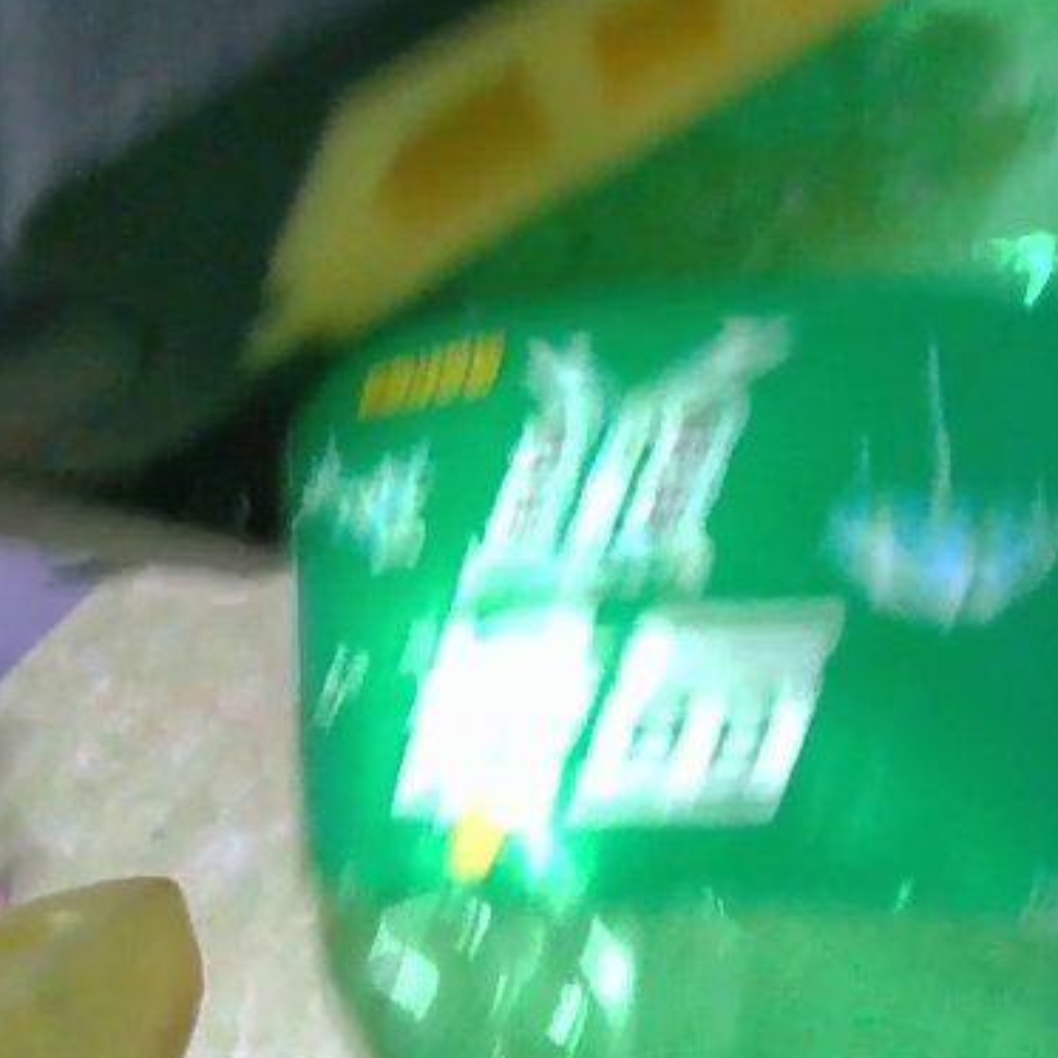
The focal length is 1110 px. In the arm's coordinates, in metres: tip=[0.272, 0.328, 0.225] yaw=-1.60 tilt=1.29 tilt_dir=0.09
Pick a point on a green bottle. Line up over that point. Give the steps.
Green bottle: at (801, 551)
Where the gripper would land: (695, 922)
Gap right in the image ≈ 0.024 m
Gap up in the image ≈ -0.008 m (measured parallel to the ground, though from here the point appears above the landing spot)
Image right, in the arm's axes = (cos(yaw), sin(yaw)) = (cos(-1.60), sin(-1.60)) = (-0.029, -1.000)
Image up, in the arm's axes = (-sin(yaw), cos(yaw)) = (1.000, -0.029)
Move = gap right * image right + gap up * image up = 0.024 * (-0.029, -1.000) + (-0.008) * (1.000, -0.029) = (-0.009, -0.024) m
New position = tip + move = (0.272, 0.328) + (-0.009, -0.024) = (0.263, 0.304) m
Distance to move = sqrt((-0.009)^2 + (-0.024)^2) = 0.026 m
Lined up already (within 0.02 m)? 0.026 >= 0.02, so no
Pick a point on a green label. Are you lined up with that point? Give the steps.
Green label: at (846, 588)
Where the gripper would land: (695, 922)
Gap right in the image ≈ 0.025 m
Gap up in the image ≈ -0.009 m (measured parallel to the ground, though from here the point appears above the landing spot)
Image right, in the arm's axes = (cos(yaw), sin(yaw)) = (cos(-1.60), sin(-1.60)) = (-0.029, -1.000)
Image up, in the arm's axes = (-sin(yaw), cos(yaw)) = (1.000, -0.029)
Move = gap right * image right + gap up * image up = 0.025 * (-0.029, -1.000) + (-0.009) * (1.000, -0.029) = (-0.010, -0.025) m
New position = tip + move = (0.272, 0.328) + (-0.010, -0.025) = (0.262, 0.303) m
Distance to move = sqrt((-0.010)^2 + (-0.025)^2) = 0.027 m
Lined up (within 0.02 m)? 0.027 >= 0.02, so no
